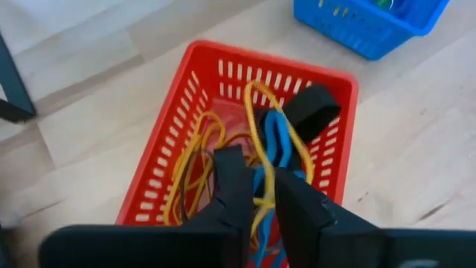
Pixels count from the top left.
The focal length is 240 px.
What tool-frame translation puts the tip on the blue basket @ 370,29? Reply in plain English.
91 millimetres right, 70 millimetres up and 106 millimetres forward in the gripper frame.
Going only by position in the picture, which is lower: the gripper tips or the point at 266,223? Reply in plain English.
The point at 266,223 is lower in the picture.
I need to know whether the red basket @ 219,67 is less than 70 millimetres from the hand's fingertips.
nope
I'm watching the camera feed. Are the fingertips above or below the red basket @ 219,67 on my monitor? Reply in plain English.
In the image, the fingertips are below the red basket @ 219,67.
